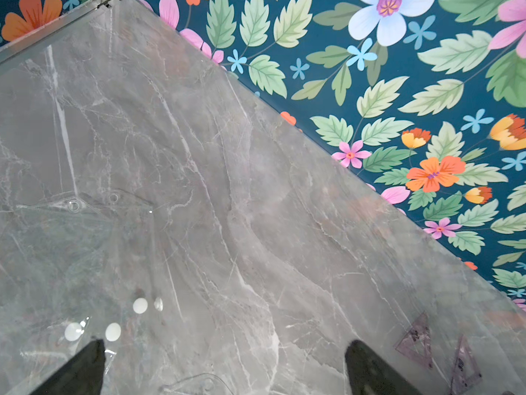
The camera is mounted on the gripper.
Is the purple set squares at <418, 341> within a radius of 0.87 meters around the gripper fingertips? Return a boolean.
True
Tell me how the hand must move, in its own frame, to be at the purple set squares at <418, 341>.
Right 0.279 meters; down 0.238 meters; forward 0.183 meters
